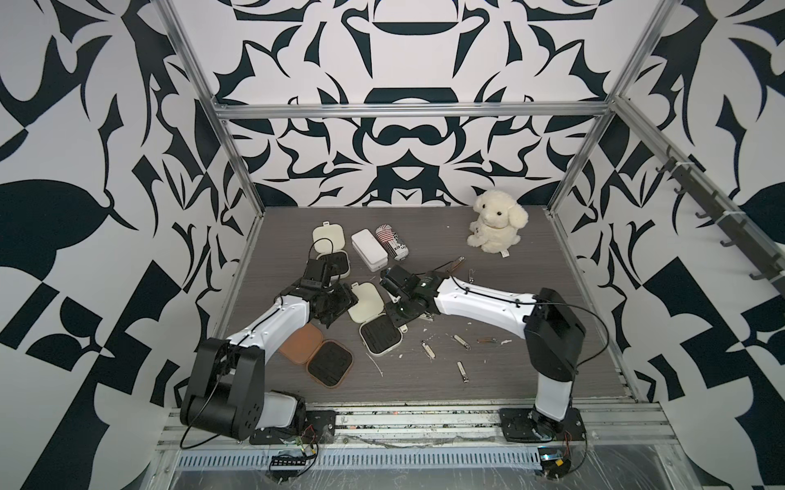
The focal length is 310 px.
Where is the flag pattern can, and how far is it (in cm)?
(385, 233), 110.3 cm
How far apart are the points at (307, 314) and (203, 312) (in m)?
0.51
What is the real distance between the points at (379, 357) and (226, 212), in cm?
69.5
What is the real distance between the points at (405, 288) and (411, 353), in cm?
29.8
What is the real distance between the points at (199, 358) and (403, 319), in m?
0.45
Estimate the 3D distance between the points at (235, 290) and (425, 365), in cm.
68.1
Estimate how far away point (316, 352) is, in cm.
86.2
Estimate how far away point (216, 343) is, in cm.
45.6
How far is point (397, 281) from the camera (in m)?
0.68
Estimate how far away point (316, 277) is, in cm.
71.3
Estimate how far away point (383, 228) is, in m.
1.12
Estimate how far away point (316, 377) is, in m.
0.81
